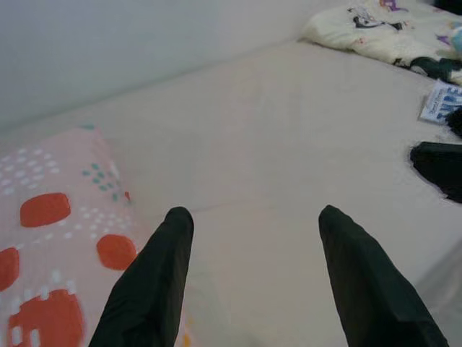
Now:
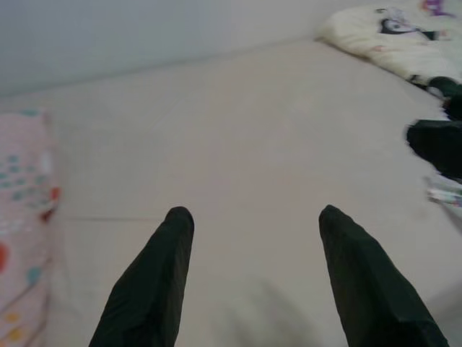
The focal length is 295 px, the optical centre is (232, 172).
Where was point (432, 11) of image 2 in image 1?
[389, 7]
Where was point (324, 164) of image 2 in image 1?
[356, 136]
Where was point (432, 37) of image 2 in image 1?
[399, 28]
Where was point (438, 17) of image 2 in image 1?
[395, 12]
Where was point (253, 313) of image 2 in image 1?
hidden
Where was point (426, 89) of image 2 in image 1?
[410, 68]
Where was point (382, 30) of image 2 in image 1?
[356, 26]
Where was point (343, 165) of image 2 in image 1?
[371, 134]
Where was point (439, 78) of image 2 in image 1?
[418, 58]
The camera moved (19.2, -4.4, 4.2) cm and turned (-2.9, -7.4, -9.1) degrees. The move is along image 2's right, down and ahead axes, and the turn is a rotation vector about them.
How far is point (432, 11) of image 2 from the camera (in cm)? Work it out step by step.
Same point in image 1: (389, 7)
Lens distortion: small
With the camera's turn undone = (389, 7) rotated by (2.9, 7.4, 9.1) degrees = (477, 4)
Disparity in x = 477 - 432 = 45 px
Pixels from centre = 477 - 232 = 245 px
Depth = (focal length * move right - pixels from centre * move ahead) / disparity = (295 * 19.2 - 245 * 4.2) / 45 = (5664 - 1029) / 45 = 4635 / 45 = 103.0 cm
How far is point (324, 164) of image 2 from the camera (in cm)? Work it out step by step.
Same point in image 1: (356, 136)
Lens distortion: small
With the camera's turn undone = (356, 136) rotated by (2.9, 7.4, 9.1) degrees = (410, 143)
Disparity in x = 410 - 324 = 86 px
Pixels from centre = 410 - 232 = 178 px
Depth = (focal length * move right - pixels from centre * move ahead) / disparity = (295 * 19.2 - 178 * 4.2) / 86 = (5664 - 747.6) / 86 = 4916.4 / 86 = 57.2 cm
